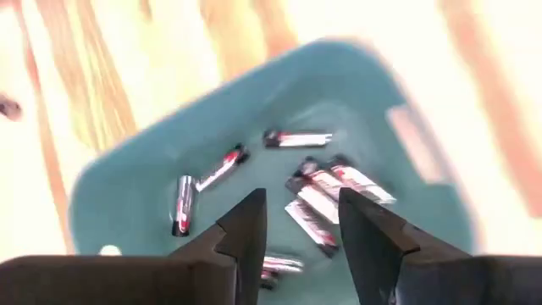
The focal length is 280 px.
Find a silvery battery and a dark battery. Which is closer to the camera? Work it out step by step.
Silvery battery: at (351, 176), depth ≈ 19.6 cm
Dark battery: at (187, 182), depth ≈ 22.0 cm
Depths: 19.6 < 22.0
Closer to the camera: silvery battery
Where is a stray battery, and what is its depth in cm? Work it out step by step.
Pixel: (238, 155)
Opposite edges: (198, 191), (245, 148)
Size in pixels = sqrt((245 - 198)^2 + (191 - 148)^2) = 64 px
Physical size ≈ 5.3 cm
Depth = focal length * physical size / size in pixels = 280 * 5.3 / 64 = 23.2 cm
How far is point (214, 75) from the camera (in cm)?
23.7
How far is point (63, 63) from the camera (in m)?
0.270
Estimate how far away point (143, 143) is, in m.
0.162
